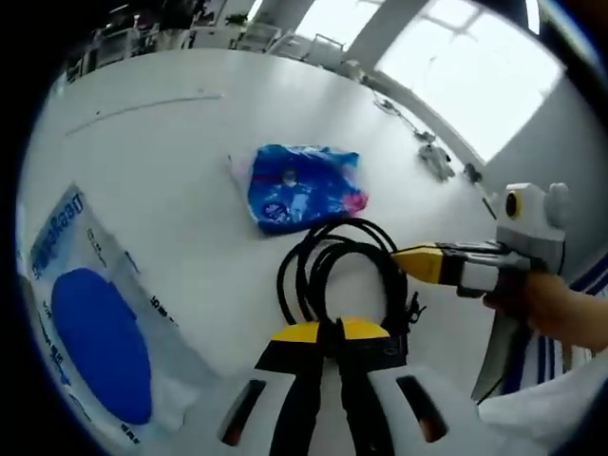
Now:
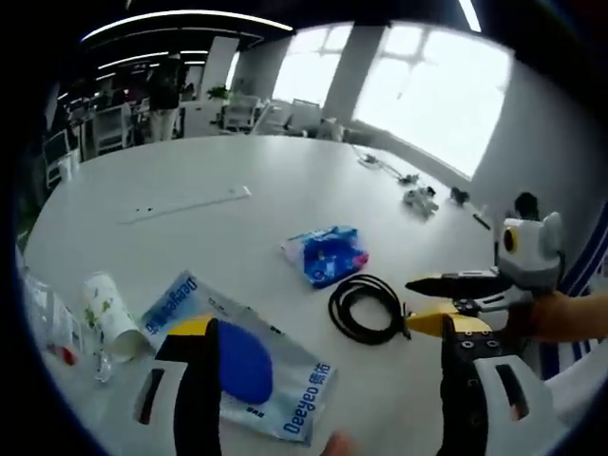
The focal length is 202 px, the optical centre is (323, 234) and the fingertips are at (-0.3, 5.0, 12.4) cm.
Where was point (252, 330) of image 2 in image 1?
[127, 297]
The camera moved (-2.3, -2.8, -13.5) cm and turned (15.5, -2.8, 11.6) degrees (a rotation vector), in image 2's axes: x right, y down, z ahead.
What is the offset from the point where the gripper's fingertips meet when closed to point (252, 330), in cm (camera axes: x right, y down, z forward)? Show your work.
Same point in image 1: (127, 297)
Lens distortion: too large to triangulate
Estimated depth ≈ 19.8 cm
Right of the camera ≈ -8.0 cm
Down from the camera ≈ 10.8 cm
Offset = (right, down, depth) − fingertips = (-8.0, 10.8, 19.8) − (-0.3, 5.0, 12.4) = (-7.7, 5.8, 7.4) cm
Would closing now pinch that exact spot? no
